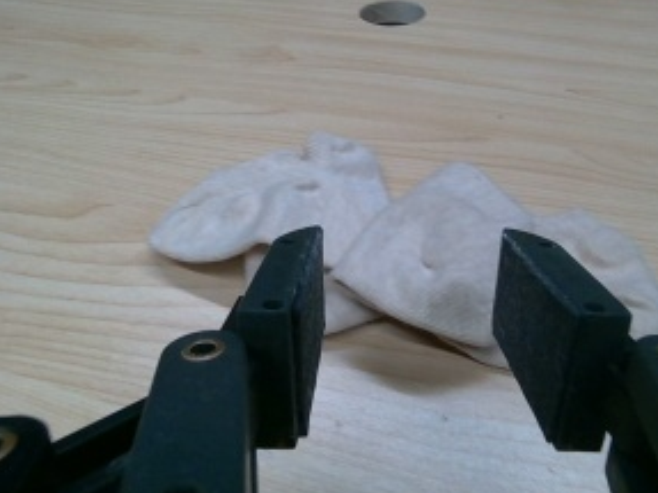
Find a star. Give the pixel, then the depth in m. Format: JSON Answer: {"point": null, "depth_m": null}
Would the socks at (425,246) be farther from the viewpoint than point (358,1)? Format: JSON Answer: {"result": false}
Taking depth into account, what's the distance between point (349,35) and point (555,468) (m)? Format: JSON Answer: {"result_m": 0.306}
